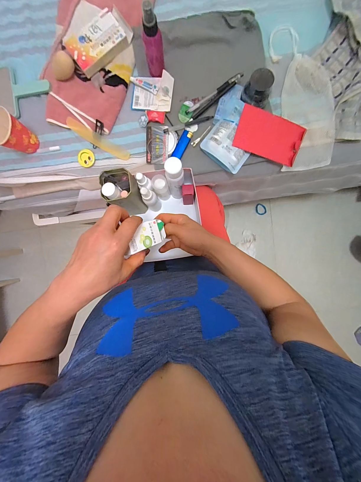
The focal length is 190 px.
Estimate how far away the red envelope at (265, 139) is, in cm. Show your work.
Opposite edges: (237, 124), (299, 147)
Physical size parallel to the image plane: about 15.0 cm
Size in pixels = sqrt((299 - 237)^2 + (147 - 124)^2) = 66 px
Distance = focal length * physical size / size in pixels = 190 * 15.0 / 66 = 43.2 cm
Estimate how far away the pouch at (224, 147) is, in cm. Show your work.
Opposite edges: (210, 130), (246, 159)
Physical size parallel to the image plane: about 10.7 cm
Size in pixels = sqrt((246 - 210)^2 + (159 - 130)^2) = 46 px
Distance = focal length * physical size / size in pixels = 190 * 10.7 / 46 = 44.2 cm
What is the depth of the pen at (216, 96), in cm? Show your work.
Opposite edges: (191, 115), (243, 74)
Physical size parallel to the image plane: about 15.2 cm
Size in pixels = sqrt((243 - 191)^2 + (115 - 74)^2) = 66 px
Distance = focal length * physical size / size in pixels = 190 * 15.2 / 66 = 43.8 cm
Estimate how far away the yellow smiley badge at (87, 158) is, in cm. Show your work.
Opposite edges: (86, 149), (86, 168)
Physical size parallel to the image plane: about 4.8 cm
Size in pixels = 168 - 149 = 19 px
Distance = focal length * physical size / size in pixels = 190 * 4.8 / 19 = 48.0 cm
